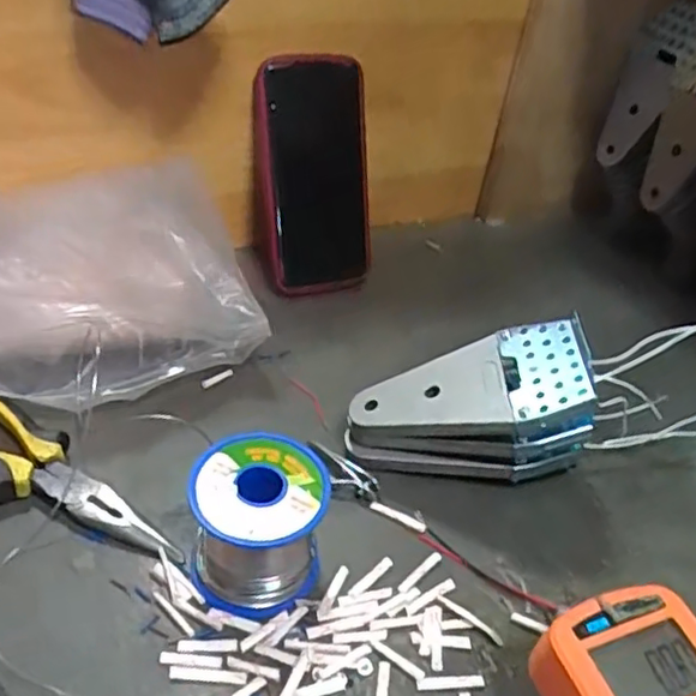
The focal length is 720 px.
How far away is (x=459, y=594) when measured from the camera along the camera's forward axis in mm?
376

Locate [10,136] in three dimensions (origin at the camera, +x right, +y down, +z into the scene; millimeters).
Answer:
(-222, -139, 473)

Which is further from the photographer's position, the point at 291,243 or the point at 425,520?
the point at 291,243

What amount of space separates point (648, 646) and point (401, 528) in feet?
0.495

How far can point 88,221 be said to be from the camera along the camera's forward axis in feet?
1.546

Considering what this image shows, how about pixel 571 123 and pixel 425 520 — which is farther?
pixel 571 123

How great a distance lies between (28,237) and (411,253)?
0.320 m

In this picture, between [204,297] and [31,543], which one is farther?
[204,297]

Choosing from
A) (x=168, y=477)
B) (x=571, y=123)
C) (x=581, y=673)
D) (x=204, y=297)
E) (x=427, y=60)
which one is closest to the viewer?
(x=581, y=673)

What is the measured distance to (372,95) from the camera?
1.951 feet

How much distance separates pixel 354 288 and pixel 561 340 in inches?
8.44

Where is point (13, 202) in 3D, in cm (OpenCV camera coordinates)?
(-22.5, -9.8, 48.5)

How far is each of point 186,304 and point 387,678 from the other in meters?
0.246

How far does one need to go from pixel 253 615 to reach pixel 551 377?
7.85 inches

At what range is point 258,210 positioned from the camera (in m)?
0.594

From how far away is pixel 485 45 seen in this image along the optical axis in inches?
23.95

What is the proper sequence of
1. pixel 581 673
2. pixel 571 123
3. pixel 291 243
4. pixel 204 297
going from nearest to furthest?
1. pixel 581 673
2. pixel 204 297
3. pixel 571 123
4. pixel 291 243

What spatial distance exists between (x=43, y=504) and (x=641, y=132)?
55.8cm

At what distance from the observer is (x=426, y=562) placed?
387 millimetres

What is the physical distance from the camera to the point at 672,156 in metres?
0.582

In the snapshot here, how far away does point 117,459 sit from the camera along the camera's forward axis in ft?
1.370

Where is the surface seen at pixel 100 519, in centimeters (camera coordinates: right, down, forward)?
(-13.1, 9.1, 38.1)

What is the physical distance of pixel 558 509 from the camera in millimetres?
423
